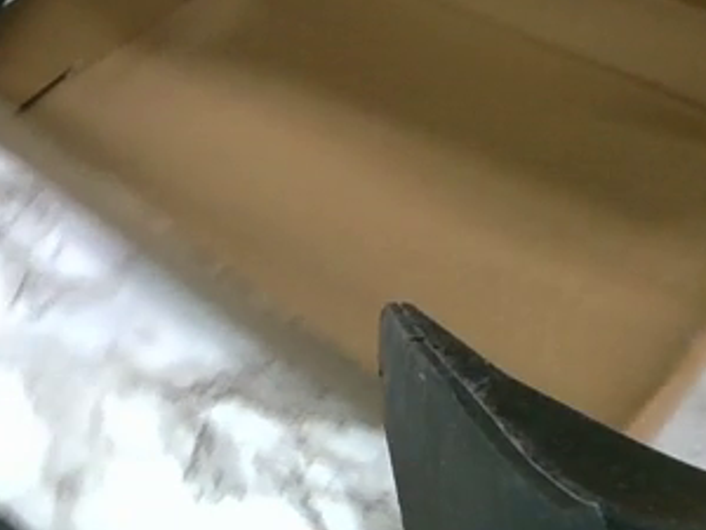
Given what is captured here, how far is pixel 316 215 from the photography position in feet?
0.86

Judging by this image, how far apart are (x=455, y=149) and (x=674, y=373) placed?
0.08 meters

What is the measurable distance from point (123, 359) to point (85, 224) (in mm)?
52

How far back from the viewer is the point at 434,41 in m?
0.28

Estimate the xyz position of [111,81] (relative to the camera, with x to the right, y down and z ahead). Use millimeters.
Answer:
(-75, -57, 280)

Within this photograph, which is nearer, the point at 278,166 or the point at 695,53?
the point at 695,53

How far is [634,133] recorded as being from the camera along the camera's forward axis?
25.8 centimetres

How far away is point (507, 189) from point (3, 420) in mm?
186

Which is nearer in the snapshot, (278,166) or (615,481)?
(615,481)

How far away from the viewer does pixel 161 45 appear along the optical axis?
288mm

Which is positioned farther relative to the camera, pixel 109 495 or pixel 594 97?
pixel 109 495

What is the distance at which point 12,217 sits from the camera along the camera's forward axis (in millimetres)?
332

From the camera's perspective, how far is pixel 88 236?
318 mm

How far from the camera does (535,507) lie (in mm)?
78

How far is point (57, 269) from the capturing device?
320 mm

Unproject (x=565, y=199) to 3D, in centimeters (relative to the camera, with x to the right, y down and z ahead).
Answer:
(5.6, -1.8, 25.6)

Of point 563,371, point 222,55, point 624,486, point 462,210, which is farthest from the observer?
point 222,55

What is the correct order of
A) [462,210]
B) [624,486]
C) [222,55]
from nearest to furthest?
[624,486] < [462,210] < [222,55]

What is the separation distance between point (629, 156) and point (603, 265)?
32 millimetres

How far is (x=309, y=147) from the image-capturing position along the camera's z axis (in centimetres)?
27.3

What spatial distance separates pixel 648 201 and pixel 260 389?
0.12m

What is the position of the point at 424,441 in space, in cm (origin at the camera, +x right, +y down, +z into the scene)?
(0.8, 2.1, 11.7)
